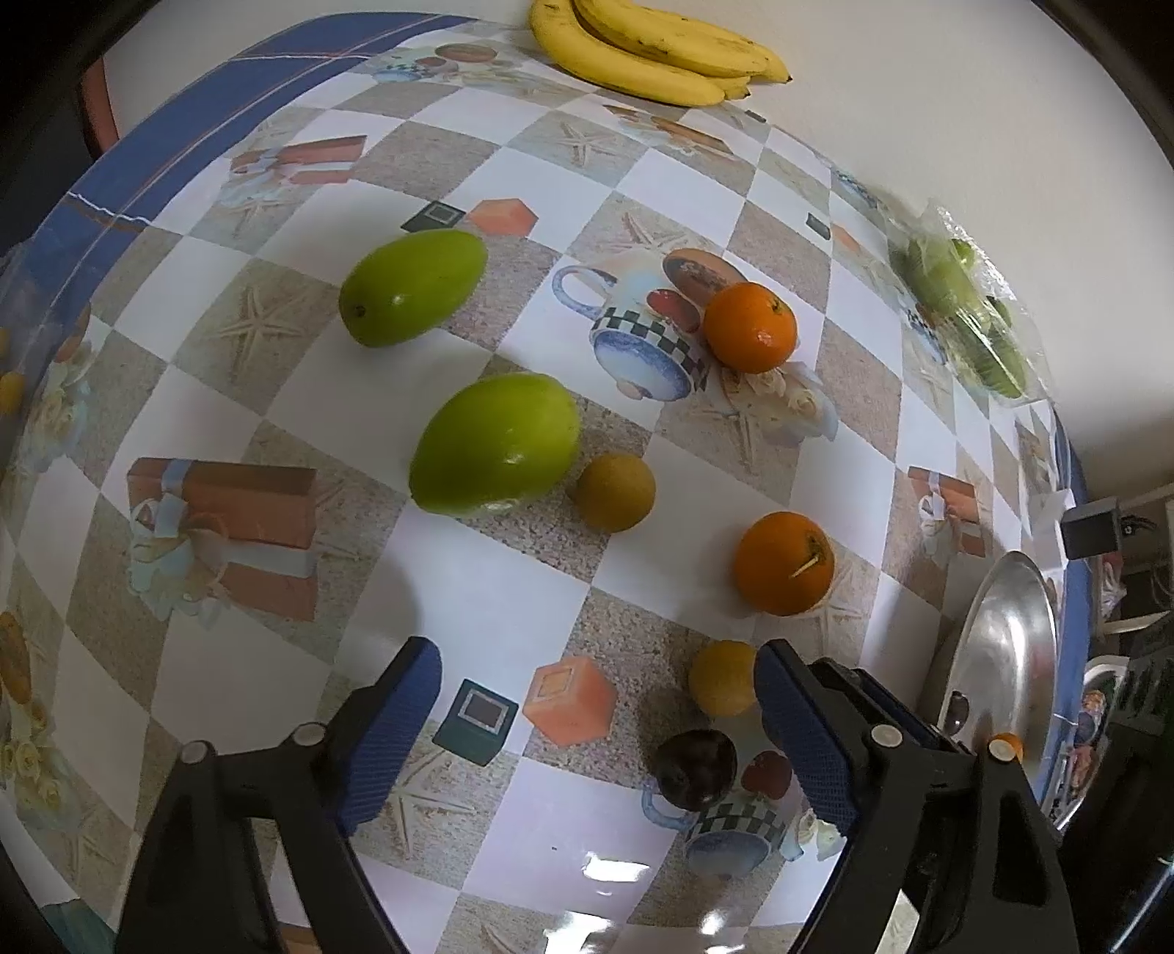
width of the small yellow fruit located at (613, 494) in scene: 25 millimetres.
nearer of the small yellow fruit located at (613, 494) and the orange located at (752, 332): The small yellow fruit.
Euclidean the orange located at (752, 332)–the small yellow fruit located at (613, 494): 87 millimetres.
